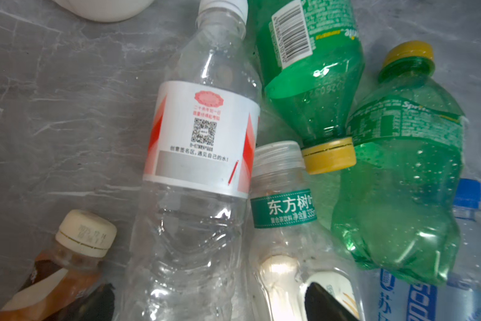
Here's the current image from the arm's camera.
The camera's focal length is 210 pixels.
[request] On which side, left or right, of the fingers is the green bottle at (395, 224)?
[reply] Right.
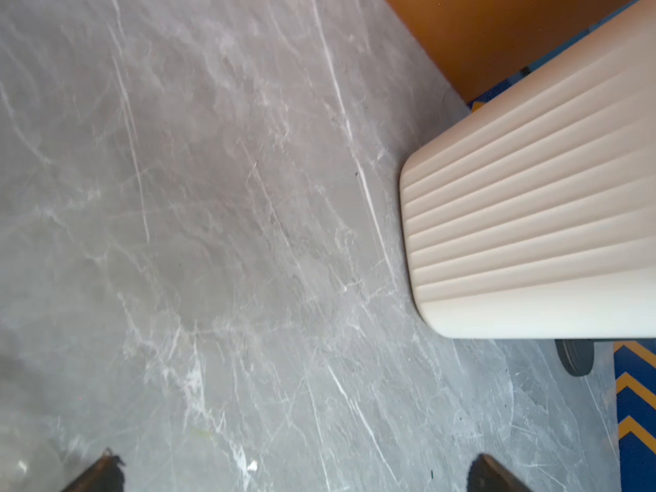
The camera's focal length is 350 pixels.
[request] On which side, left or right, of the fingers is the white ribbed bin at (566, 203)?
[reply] Right.
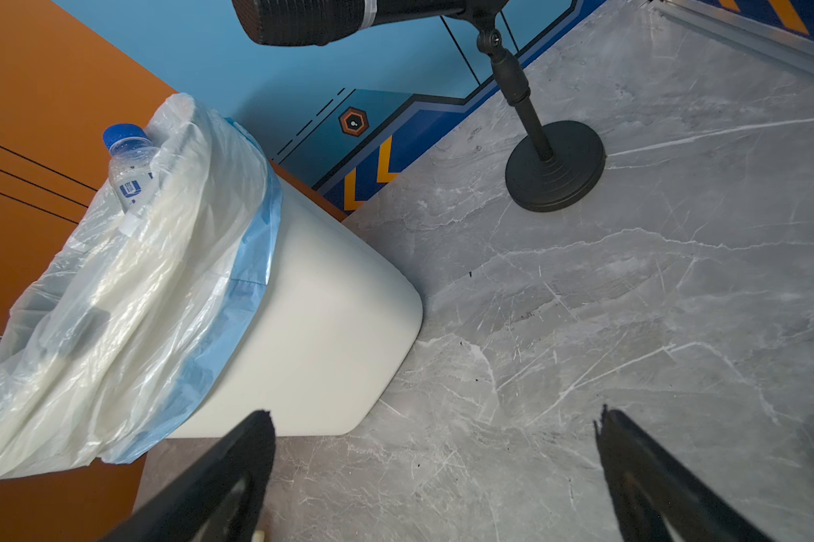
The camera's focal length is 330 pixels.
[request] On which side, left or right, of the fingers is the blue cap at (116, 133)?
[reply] Left.
